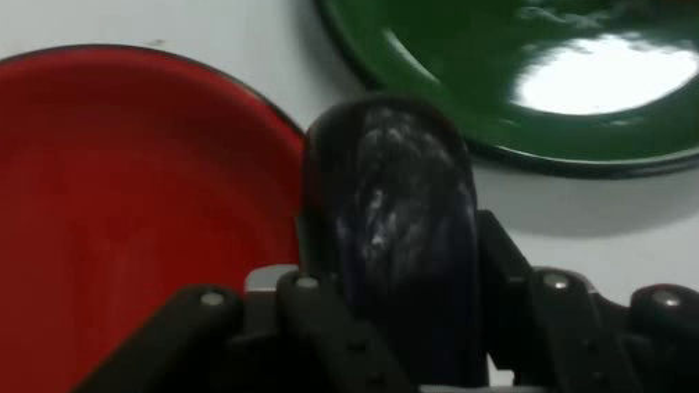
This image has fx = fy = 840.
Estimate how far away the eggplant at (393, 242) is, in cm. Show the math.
Physical size ~ 3.3 cm
Edge pixels: (301, 248), (478, 237)
Size in the image = sqrt((478 - 301)**2 + (248 - 237)**2) = 177 px
Depth = focal length * physical size / size in the image = 840 * 3.3 / 177 = 15.7 cm
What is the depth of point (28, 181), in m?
0.360
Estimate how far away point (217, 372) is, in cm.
13.1
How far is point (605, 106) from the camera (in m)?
0.344
